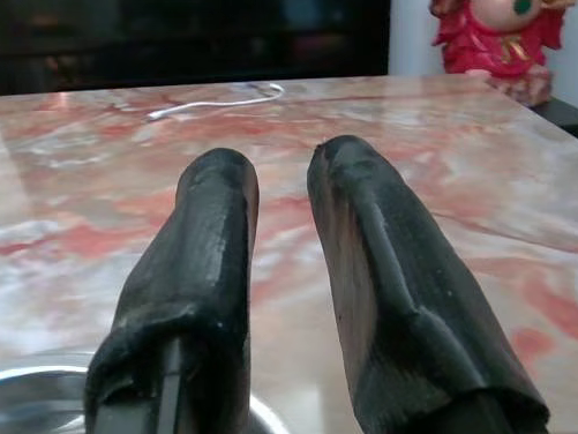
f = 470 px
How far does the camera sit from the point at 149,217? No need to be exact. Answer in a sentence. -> From where the picture was taken, the point at 149,217 is about 15 inches away.
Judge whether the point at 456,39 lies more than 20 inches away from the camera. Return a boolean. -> true
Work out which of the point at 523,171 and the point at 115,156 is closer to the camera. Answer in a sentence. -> Looking at the point at 523,171 and the point at 115,156, the camera sits closer to the point at 523,171.
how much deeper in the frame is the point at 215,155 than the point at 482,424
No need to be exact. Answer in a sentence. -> The depth offset of the point at 215,155 relative to the point at 482,424 is 1 inch.
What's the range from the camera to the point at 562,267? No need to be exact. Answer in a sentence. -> The photo places the point at 562,267 at a depth of 12 inches.
